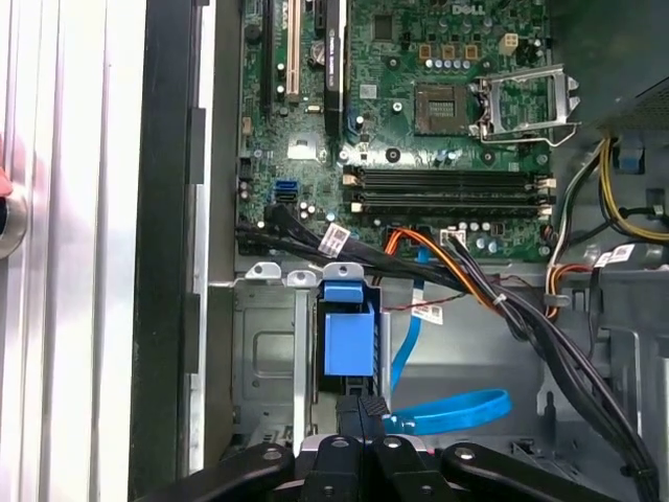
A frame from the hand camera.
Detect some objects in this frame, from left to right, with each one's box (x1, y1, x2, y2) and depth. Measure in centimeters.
green motherboard: [237, 0, 550, 261], 32.5 cm
round metal object: [386, 147, 401, 163], 32.4 cm
round metal object: [455, 448, 476, 461], 10.8 cm
metal CPU socket bracket: [470, 65, 580, 147], 32.3 cm
yellow cable: [600, 139, 669, 242], 30.0 cm

